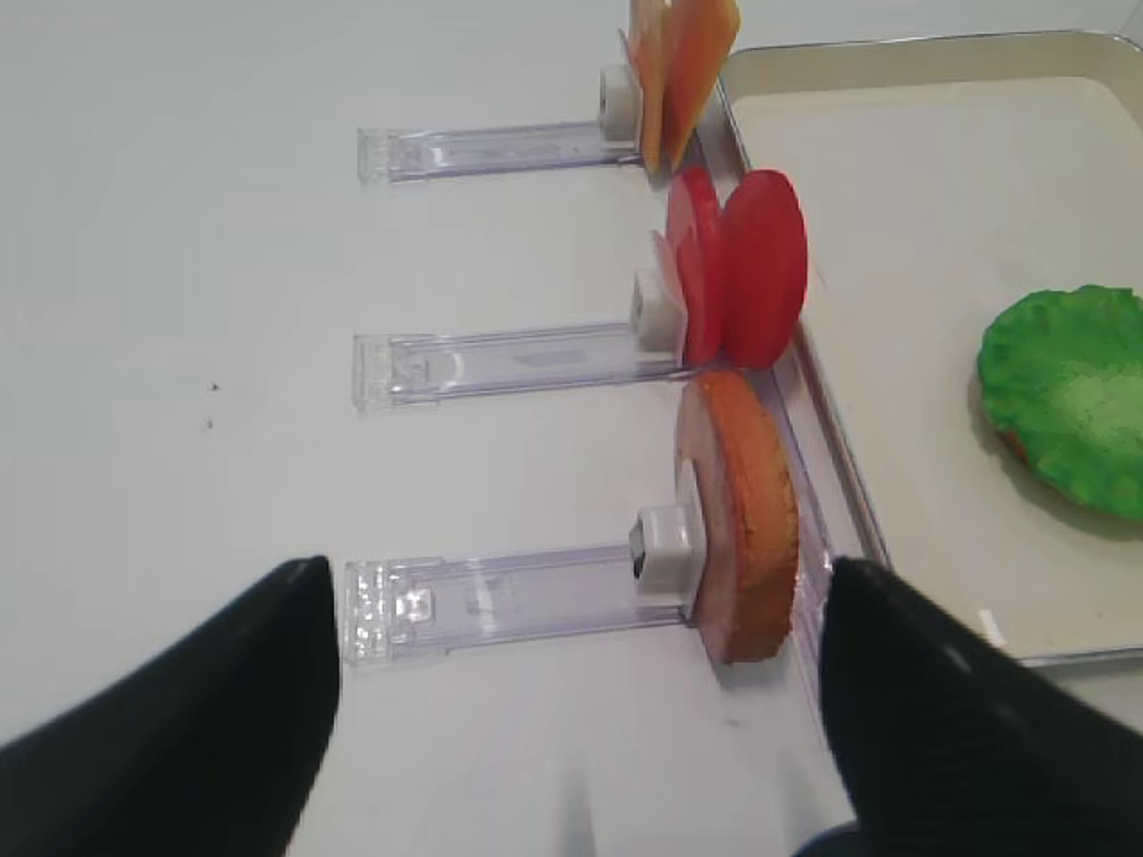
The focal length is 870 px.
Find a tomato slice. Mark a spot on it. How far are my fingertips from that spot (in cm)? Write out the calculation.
Where the fingertips would meet: at (580, 590), depth ≈ 12.1 cm
Tomato slice: at (697, 241), depth ≈ 34.0 cm
Ahead = object depth − fingertip depth = 34.0 − 12.1 = 21.9 cm
Right of the fingertips ≈ 4.7 cm
Down from the fingertips ≈ -8.5 cm
Straight-line distance = √(ahead² + right² + down²) = √(21.9² + 4.7² + (-8.5)²) = 24.0 cm
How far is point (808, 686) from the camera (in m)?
0.313
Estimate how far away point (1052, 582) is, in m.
0.337
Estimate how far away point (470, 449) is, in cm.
37.2
